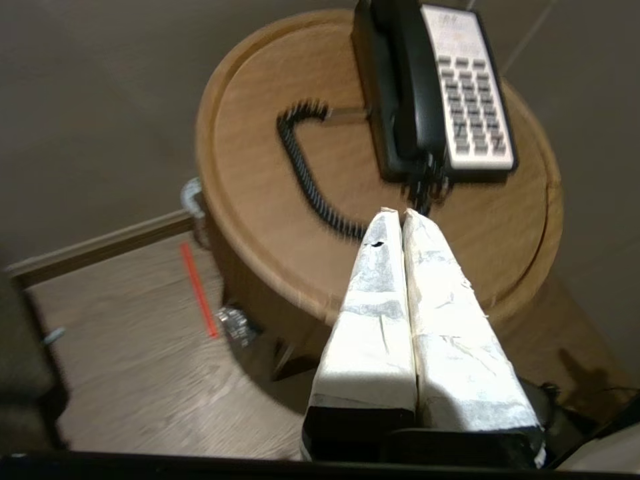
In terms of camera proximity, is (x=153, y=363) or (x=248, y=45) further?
(x=153, y=363)

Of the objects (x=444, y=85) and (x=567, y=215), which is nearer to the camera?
(x=444, y=85)

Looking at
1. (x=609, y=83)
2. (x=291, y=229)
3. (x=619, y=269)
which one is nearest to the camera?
(x=291, y=229)

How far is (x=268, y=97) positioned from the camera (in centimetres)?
46.5

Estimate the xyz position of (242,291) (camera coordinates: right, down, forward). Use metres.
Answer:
(-0.078, 0.051, 0.445)

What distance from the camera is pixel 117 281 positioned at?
1.001m

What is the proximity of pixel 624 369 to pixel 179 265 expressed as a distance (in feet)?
3.767

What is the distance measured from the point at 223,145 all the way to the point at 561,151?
87.6cm

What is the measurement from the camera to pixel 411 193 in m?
0.443

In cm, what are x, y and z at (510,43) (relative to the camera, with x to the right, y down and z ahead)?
(43.6, -45.1, 96.4)

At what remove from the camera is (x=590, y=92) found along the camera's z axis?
2.869 ft

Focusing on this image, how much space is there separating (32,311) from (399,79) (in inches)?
35.55

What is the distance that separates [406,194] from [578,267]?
2.833 feet

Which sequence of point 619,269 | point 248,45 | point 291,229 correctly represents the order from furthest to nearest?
1. point 619,269
2. point 248,45
3. point 291,229

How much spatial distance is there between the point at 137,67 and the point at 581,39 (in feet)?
2.769

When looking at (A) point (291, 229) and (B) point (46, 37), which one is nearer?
(A) point (291, 229)

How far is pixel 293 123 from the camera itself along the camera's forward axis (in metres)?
0.451

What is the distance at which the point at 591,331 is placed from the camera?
111.1 centimetres

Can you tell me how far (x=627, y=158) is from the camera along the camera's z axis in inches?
33.54

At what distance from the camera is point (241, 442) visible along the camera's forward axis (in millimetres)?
880

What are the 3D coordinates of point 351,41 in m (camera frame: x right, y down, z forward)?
(0.037, -0.233, 0.511)

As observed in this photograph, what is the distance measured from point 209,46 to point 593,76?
762 mm

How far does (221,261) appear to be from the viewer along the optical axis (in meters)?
0.449
